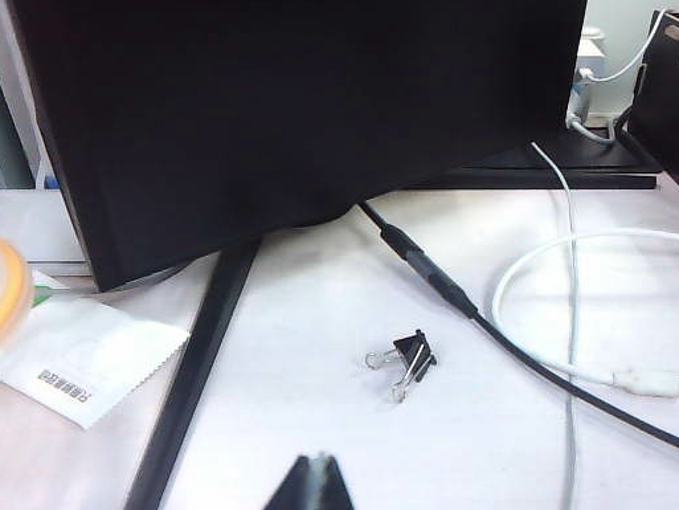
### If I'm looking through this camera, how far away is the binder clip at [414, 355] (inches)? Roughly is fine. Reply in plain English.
The binder clip at [414, 355] sits 12 inches from the camera.

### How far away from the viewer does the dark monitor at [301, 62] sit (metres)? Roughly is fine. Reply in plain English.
The camera sees the dark monitor at [301, 62] at a depth of 0.31 metres.

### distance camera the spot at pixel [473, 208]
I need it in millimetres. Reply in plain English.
Seen from the camera, the spot at pixel [473, 208] lies at a depth of 476 millimetres.

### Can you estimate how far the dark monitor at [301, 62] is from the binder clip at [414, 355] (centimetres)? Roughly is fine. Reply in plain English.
In the real scene, the binder clip at [414, 355] and the dark monitor at [301, 62] are separated by 16 centimetres, point to point.

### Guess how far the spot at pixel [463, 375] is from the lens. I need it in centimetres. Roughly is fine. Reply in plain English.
The range from the camera to the spot at pixel [463, 375] is 32 centimetres.

